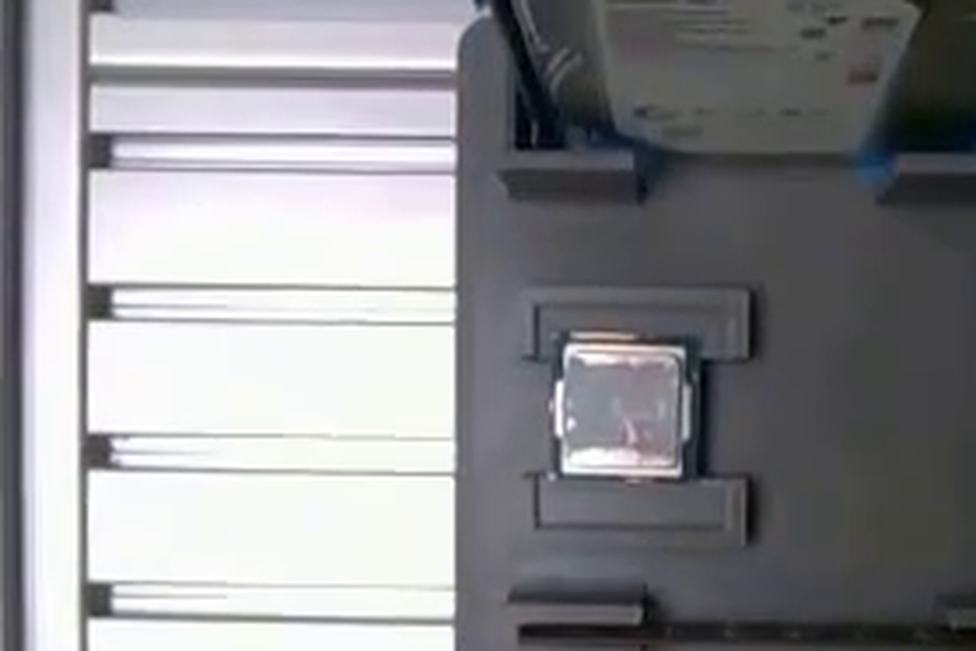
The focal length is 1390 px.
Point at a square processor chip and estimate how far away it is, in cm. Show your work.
Position in the image: (624, 400)
Opposite edges: (554, 407), (694, 407)
Size in pixels = 694 - 554 = 140 px
True size ≈ 3.5 cm
Distance = focal length · true size / size in pixels = 1390 · 3.5 / 140 = 34.8 cm
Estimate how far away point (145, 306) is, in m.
0.363
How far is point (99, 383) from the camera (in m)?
0.362
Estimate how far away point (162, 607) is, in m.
0.366
